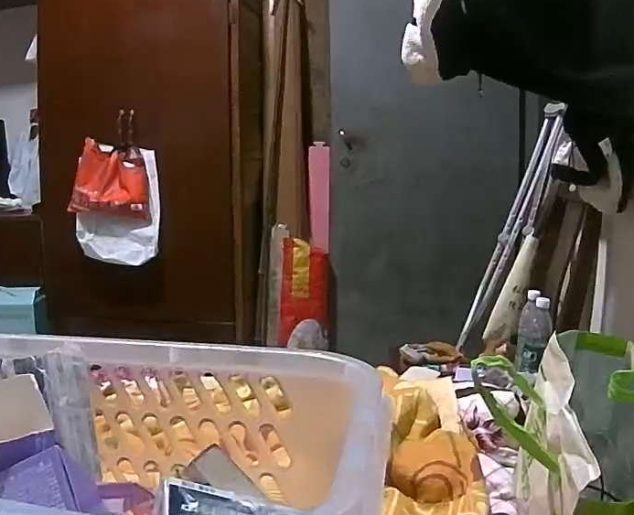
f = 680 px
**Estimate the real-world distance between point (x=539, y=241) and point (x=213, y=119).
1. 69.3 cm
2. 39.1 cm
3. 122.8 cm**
3.

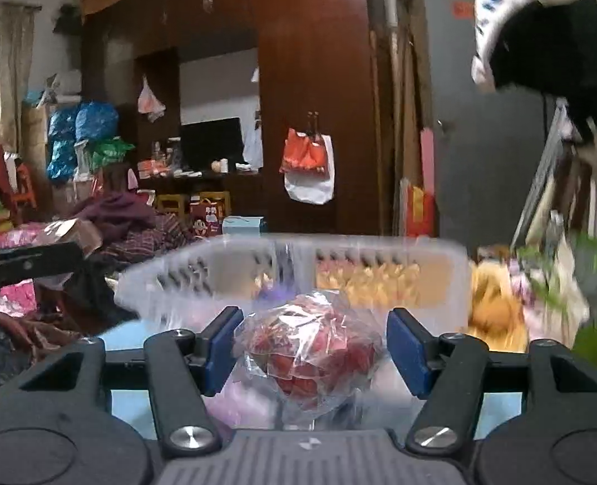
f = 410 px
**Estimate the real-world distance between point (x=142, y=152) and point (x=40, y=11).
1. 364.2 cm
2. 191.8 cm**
2.

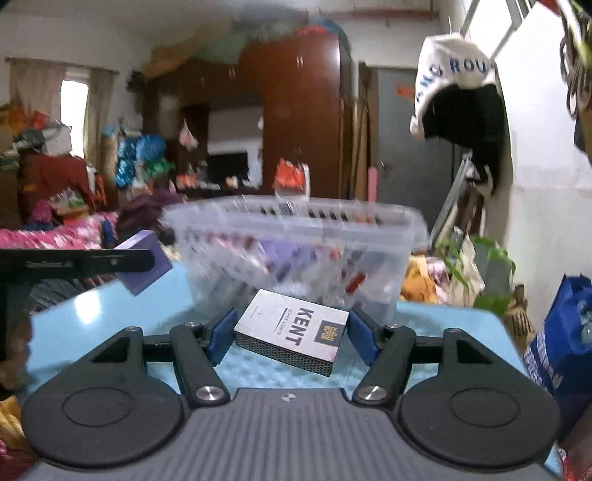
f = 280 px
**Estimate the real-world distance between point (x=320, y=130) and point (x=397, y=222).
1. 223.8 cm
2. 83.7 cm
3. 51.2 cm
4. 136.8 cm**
1.

